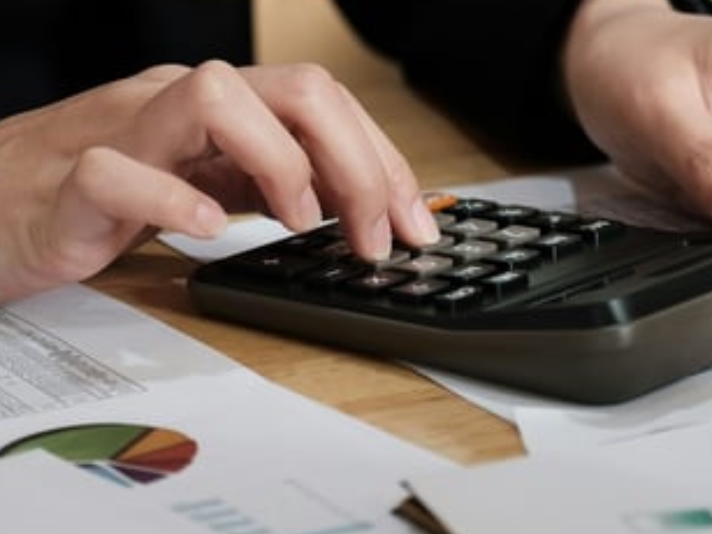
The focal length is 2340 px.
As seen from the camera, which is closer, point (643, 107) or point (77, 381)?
point (77, 381)

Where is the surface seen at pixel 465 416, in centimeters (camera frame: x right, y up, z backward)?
(4, -5, -76)

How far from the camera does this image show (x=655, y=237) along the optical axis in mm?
864

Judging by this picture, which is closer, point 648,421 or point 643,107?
point 648,421

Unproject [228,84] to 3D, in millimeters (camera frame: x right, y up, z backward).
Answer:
(-46, 65, -840)

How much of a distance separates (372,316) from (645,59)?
258 mm

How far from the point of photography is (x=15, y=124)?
90 cm

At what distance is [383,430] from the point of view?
751 millimetres

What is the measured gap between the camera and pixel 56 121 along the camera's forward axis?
889mm

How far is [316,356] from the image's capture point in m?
0.83

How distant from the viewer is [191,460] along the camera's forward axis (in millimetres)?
722

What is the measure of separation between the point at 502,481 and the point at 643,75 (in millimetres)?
369

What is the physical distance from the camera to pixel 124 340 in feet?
2.76

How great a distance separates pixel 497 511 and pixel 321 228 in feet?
0.86

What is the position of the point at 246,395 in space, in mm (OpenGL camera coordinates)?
(-36, -43, -782)

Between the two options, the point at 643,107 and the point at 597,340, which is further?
the point at 643,107

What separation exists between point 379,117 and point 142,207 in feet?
1.21

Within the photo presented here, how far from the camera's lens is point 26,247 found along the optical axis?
2.80ft

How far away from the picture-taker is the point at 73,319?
2.85ft

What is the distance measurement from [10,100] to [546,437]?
606 mm

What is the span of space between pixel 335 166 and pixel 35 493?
7.8 inches
